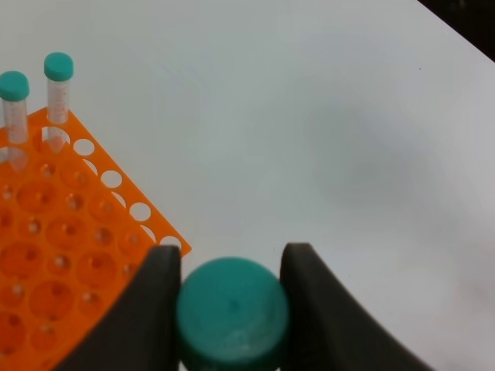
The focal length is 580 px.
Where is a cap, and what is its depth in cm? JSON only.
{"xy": [233, 315], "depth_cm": 10.4}
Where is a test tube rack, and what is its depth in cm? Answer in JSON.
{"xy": [22, 248], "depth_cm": 41.2}
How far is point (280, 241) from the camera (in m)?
0.490
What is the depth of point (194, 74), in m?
0.576
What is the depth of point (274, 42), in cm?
62.8
